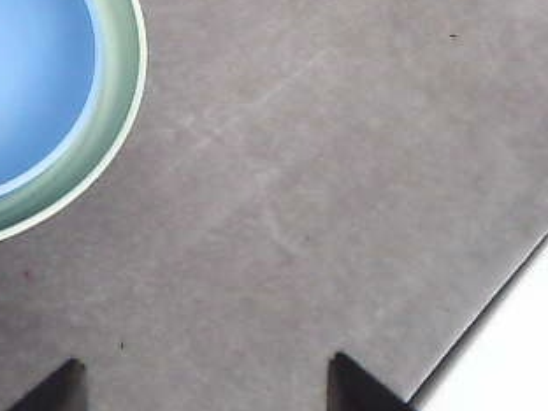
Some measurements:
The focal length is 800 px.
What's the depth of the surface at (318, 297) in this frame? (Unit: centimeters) Roughly 35.8 cm
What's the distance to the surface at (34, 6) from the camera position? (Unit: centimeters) Roughly 33.4 cm
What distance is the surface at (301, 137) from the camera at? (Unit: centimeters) Roughly 38.7 cm
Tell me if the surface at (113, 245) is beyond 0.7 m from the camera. Nope
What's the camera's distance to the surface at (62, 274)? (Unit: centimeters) Roughly 31.7 cm
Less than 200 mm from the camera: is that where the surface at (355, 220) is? Nope
